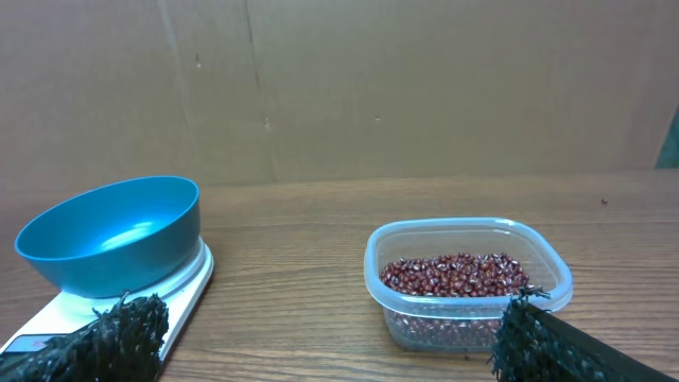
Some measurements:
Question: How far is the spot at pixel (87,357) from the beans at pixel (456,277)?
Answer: 287 mm

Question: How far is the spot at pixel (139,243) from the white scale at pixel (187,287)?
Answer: 82 mm

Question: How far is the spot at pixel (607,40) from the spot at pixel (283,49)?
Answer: 482 mm

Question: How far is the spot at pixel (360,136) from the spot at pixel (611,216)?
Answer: 379 mm

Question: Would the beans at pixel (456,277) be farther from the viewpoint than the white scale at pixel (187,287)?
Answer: No

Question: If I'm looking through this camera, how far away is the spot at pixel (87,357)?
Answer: 64 mm

